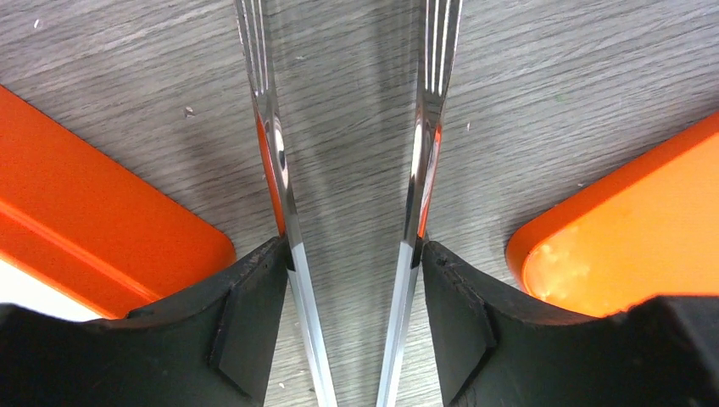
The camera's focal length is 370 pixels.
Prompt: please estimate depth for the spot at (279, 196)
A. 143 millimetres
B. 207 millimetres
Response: A. 143 millimetres

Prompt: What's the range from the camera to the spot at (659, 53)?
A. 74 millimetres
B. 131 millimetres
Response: B. 131 millimetres

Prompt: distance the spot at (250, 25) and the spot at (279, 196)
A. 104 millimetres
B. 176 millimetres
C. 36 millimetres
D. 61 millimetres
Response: D. 61 millimetres

